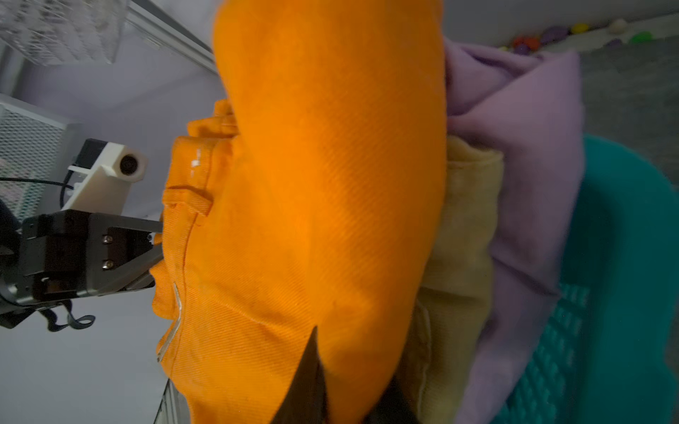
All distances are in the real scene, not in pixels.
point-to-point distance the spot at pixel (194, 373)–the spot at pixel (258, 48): 185 millimetres
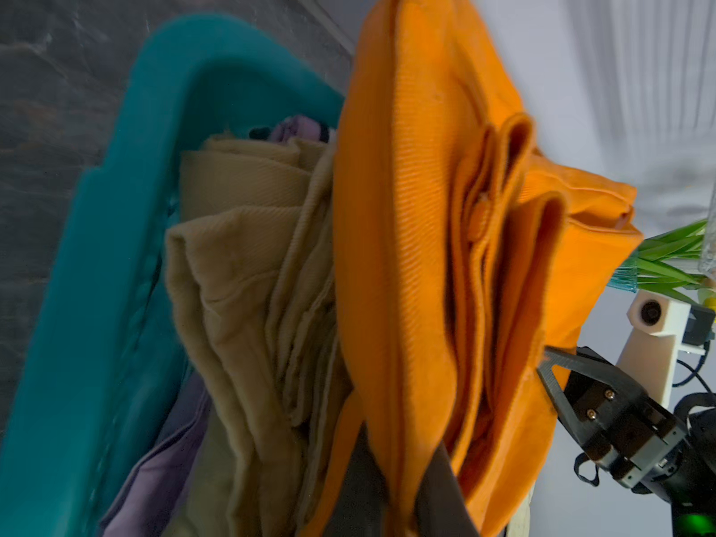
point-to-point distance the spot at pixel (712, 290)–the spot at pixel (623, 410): 344 millimetres
